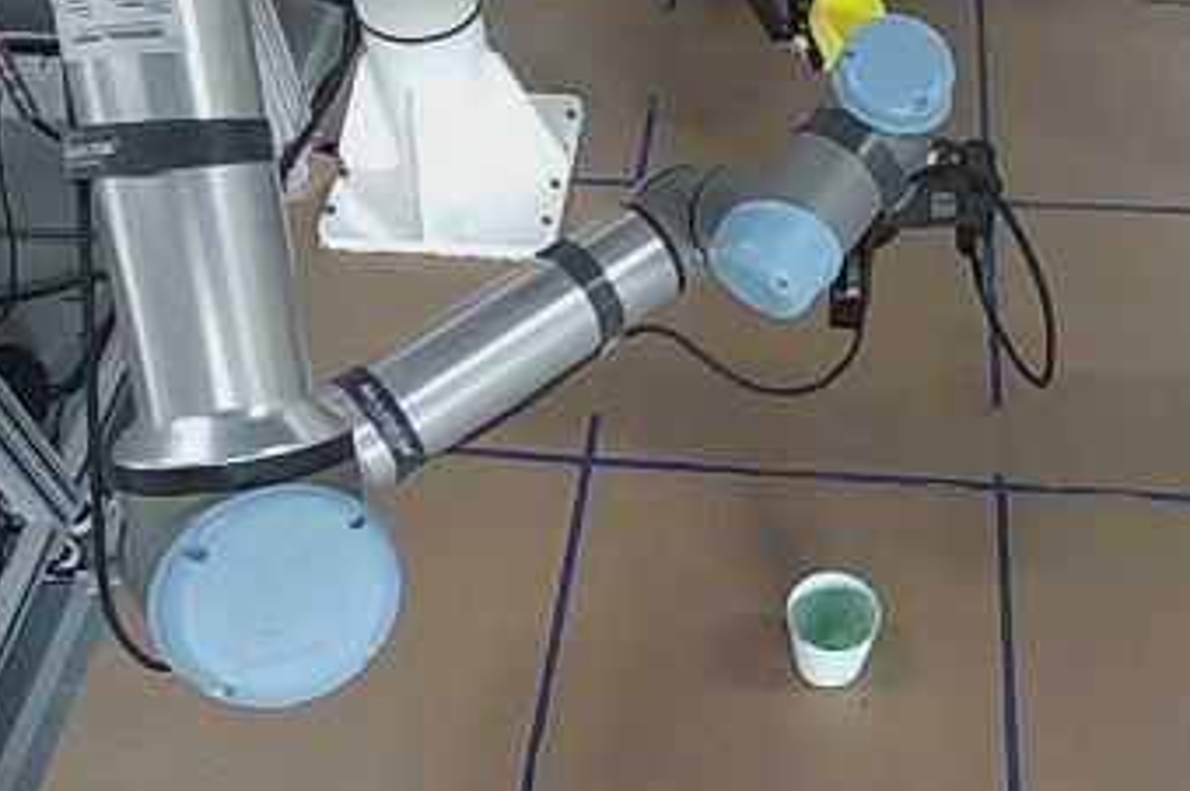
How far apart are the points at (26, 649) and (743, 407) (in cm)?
140.9
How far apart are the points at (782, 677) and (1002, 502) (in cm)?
28.4
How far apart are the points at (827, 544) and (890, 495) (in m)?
0.084
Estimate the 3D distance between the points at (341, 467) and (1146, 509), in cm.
82.0
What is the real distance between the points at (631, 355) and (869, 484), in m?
0.292
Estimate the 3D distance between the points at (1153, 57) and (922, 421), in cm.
68.1
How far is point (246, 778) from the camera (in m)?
1.066
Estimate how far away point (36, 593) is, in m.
2.011
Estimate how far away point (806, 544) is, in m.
1.203
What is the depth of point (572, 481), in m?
1.242
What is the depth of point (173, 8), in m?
0.575
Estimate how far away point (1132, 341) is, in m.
1.346
